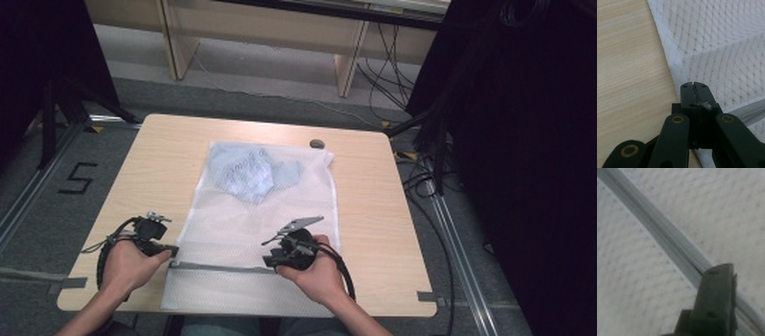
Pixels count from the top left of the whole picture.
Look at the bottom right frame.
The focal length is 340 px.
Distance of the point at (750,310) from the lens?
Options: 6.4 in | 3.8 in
6.4 in
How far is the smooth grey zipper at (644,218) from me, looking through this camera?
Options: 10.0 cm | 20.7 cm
20.7 cm
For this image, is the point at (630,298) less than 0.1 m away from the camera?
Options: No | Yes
No
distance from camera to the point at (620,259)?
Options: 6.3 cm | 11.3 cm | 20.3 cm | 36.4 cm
20.3 cm
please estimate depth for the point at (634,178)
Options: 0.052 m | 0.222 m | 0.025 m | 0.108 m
0.222 m
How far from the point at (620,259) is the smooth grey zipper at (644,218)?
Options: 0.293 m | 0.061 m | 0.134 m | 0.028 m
0.028 m
